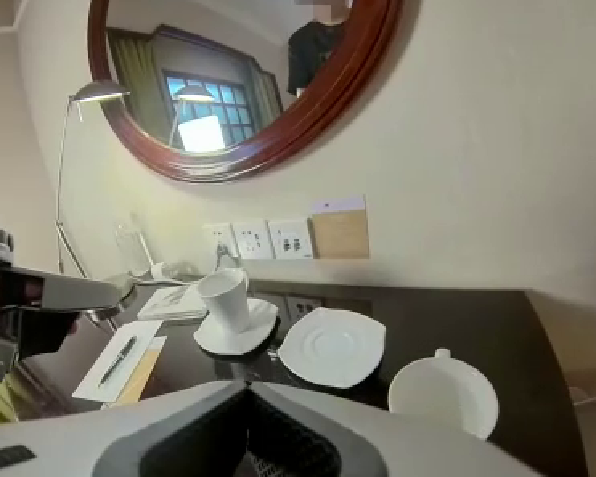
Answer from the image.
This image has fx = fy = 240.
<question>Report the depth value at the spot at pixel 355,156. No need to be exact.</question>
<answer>Around 40 cm</answer>
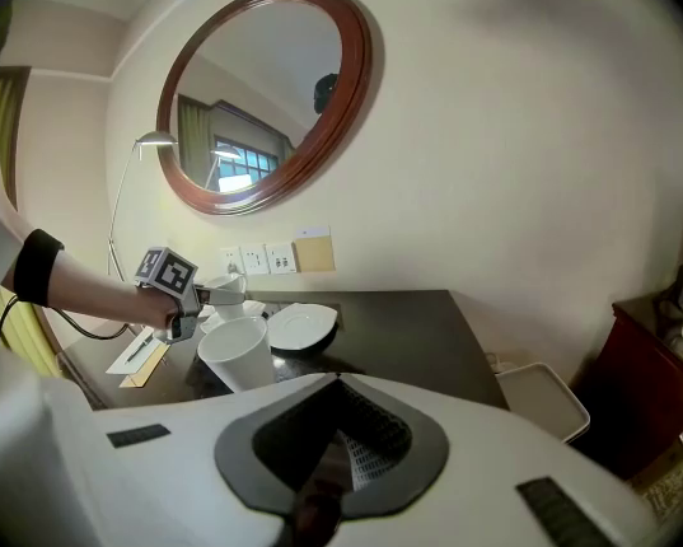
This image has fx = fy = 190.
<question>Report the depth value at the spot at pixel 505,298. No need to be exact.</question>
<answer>Around 41 cm</answer>
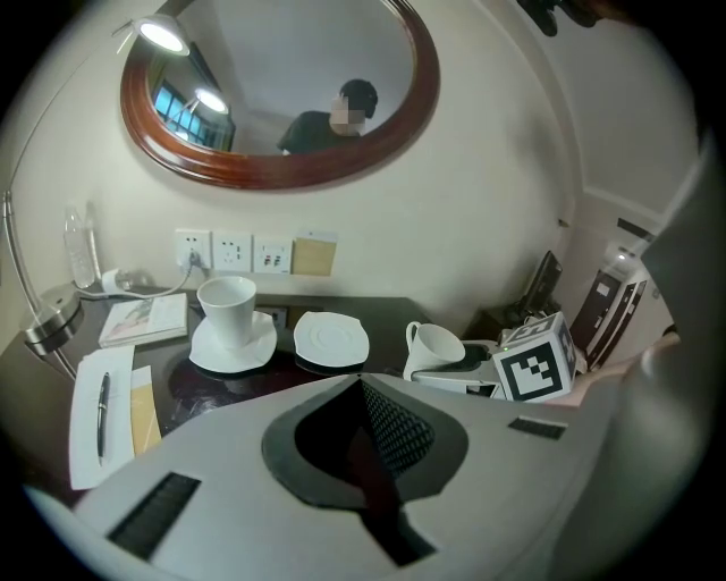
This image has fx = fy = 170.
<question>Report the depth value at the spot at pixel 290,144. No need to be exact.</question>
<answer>Around 27 cm</answer>
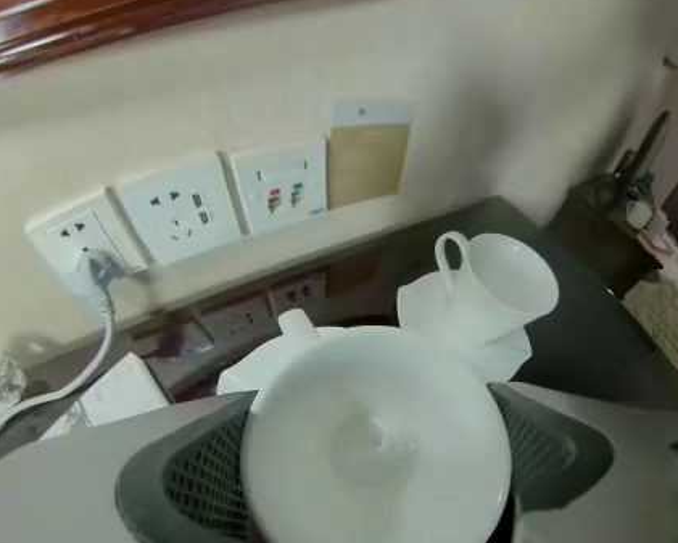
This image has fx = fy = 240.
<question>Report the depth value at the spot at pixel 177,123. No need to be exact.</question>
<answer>Around 15 cm</answer>
